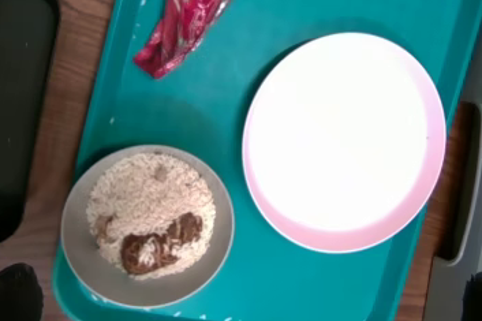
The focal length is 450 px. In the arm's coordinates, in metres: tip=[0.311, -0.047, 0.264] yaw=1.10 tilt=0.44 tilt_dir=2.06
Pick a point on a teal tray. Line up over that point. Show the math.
Teal tray: at (294, 301)
Where the gripper would land: (165, 140)
Gap right in the picture ≈ 0.113 m
Gap up in the picture ≈ -0.149 m
Picture right, in the arm's axes = (cos(yaw), sin(yaw)) = (cos(1.10), sin(1.10)) = (0.454, 0.891)
Picture up, in the arm's axes = (-sin(yaw), cos(yaw)) = (-0.891, 0.454)
Move = gap right × picture right + gap up × picture up = 0.113 × (0.454, 0.891) + (-0.149) × (-0.891, 0.454) = (0.184, 0.033) m
Target = tip + move = (0.311, -0.047) + (0.184, 0.033) = (0.495, -0.014) m
Distance to move = √(0.184² + 0.033²) = 0.187 m
Lined up before the move (within 0.02 m)? 0.187 ≥ 0.02, so no
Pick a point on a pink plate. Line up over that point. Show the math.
Pink plate: at (344, 130)
Where the gripper would land: (165, 140)
Gap right in the picture ≈ 0.153 m
Gap up in the picture ≈ 0.006 m
Picture right, in the arm's axes = (cos(yaw), sin(yaw)) = (cos(1.10), sin(1.10)) = (0.454, 0.891)
Picture up, in the arm's axes = (-sin(yaw), cos(yaw)) = (-0.891, 0.454)
Move = gap right × picture right + gap up × picture up = 0.153 × (0.454, 0.891) + 0.006 × (-0.891, 0.454) = (0.064, 0.139) m
Target = tip + move = (0.311, -0.047) + (0.064, 0.139) = (0.375, 0.092) m
Distance to move = √(0.064² + 0.139²) = 0.153 m
Lined up before the move (within 0.02 m)? 0.153 ≥ 0.02, so no
